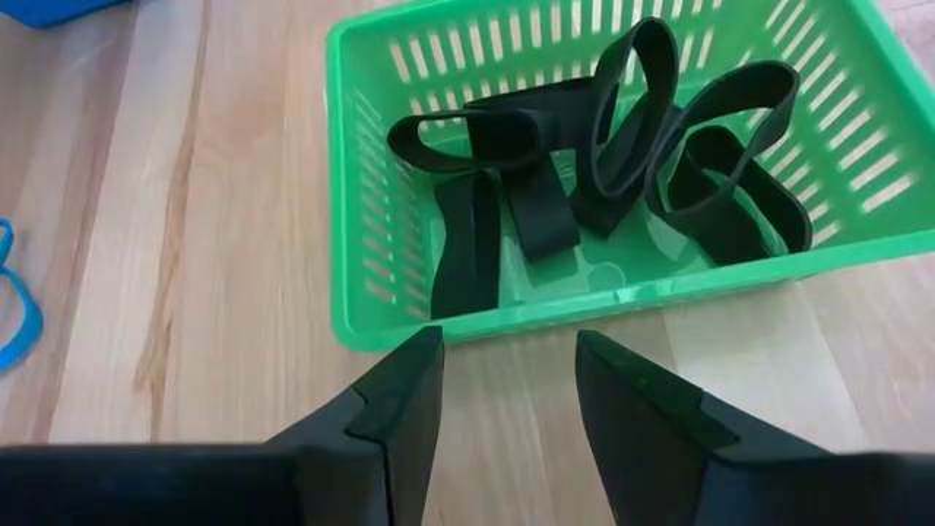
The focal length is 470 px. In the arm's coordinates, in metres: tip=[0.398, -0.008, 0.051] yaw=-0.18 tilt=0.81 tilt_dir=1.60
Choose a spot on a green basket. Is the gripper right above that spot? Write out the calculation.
Green basket: pixel (424, 56)
Spot straight below the gripper: (536, 387)
Offset right in the image ≈ -0.030 m
Offset up in the image ≈ 0.108 m
Image right, in the arm's axes = (cos(yaw), sin(yaw)) = (cos(-0.18), sin(-0.18)) = (0.984, -0.179)
Image up, in the arm's axes = (-sin(yaw), cos(yaw)) = (0.179, 0.984)
Move = offset right × image right + offset up × image up = -0.030 × (0.984, -0.179) + 0.108 × (0.179, 0.984) = (-0.010, 0.112) m
Target = tip + move = (0.398, -0.008) + (-0.010, 0.112) = (0.388, 0.104) m
Length of the move = √((-0.010)² + 0.112²) = 0.112 m
Lined up (within 0.02 m)? 0.112 ≥ 0.02, so no
